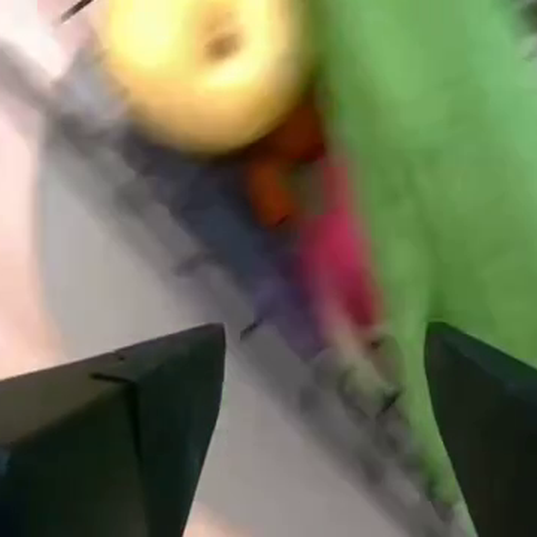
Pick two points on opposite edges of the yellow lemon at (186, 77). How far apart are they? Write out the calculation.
Real size: about 6.7 cm
Edges: (109, 77), (305, 77)
Size in the image = 305 - 109 = 196 px
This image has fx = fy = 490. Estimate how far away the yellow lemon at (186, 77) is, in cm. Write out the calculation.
Depth = focal length * real size / size in the image = 490 * 6.7 / 196 = 16.8 cm
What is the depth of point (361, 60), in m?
0.134
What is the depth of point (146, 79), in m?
0.161
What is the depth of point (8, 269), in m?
0.256
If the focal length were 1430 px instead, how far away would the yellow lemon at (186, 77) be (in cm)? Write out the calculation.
Depth = focal length * real size / size in the image = 1430 * 6.7 / 196 = 48.9 cm
